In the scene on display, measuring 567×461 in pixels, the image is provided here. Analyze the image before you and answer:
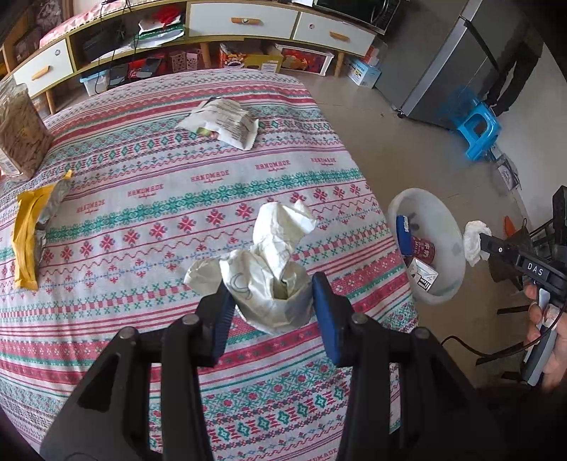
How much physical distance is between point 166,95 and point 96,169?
15.4 cm

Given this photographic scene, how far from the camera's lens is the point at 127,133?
0.708ft

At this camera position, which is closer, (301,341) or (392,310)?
(301,341)

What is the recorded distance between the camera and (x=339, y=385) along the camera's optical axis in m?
0.148

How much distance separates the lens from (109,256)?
15.7 cm

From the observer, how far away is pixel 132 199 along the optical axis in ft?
0.607

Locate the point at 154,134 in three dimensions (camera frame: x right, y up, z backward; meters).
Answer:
(-0.147, 0.108, -0.223)

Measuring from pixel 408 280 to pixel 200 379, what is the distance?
23.9cm

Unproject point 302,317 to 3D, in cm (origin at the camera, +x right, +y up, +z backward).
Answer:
(1.4, -4.8, -10.5)

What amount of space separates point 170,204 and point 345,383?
0.772ft

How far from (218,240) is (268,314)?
0.108 m

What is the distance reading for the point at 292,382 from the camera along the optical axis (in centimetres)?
14.5

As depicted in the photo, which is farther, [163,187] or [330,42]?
[330,42]

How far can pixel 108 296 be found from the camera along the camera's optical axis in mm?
142

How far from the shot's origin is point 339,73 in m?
1.050

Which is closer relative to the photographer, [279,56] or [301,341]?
[301,341]

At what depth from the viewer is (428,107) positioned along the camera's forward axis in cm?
93.3

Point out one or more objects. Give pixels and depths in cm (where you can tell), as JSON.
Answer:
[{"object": "crumpled white paper", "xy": [276, 270], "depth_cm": 10.2}, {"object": "patterned tablecloth", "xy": [177, 198], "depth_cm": 19.6}, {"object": "printed white wrapper", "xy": [221, 122], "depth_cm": 22.6}, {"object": "grey fridge", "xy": [450, 60]}, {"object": "yellow wrapper", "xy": [30, 230]}, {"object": "blue stool", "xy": [480, 129]}]
